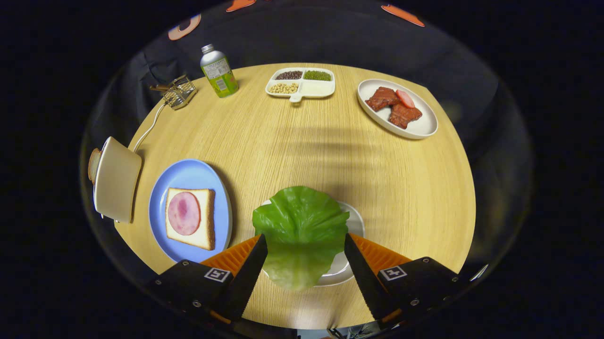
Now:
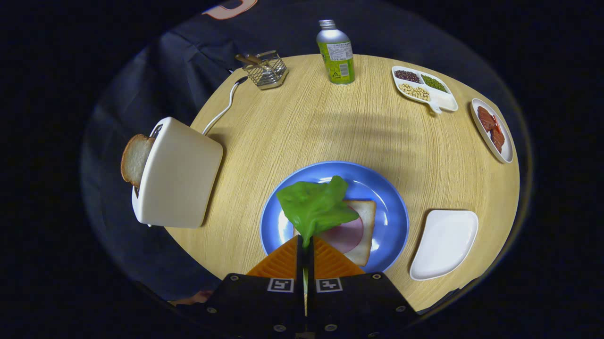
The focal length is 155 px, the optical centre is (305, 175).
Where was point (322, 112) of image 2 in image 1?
[199, 124]
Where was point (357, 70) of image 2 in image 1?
[245, 81]
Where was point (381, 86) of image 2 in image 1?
[257, 91]
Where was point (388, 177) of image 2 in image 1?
[229, 169]
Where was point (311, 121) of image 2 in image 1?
[191, 132]
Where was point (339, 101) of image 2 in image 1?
[215, 112]
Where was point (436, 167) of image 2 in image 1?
[283, 154]
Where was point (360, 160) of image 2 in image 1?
[211, 158]
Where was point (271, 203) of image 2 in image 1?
[154, 195]
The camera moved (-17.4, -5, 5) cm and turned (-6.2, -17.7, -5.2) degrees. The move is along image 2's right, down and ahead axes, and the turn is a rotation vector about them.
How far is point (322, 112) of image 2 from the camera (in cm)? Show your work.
Same point in image 1: (199, 124)
Lens distortion: too large to triangulate
Depth by eye ≈ 28.3 cm
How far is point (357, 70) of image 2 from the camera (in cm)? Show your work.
Same point in image 1: (245, 81)
Lens distortion: too large to triangulate
Depth by eye ≈ 29.5 cm
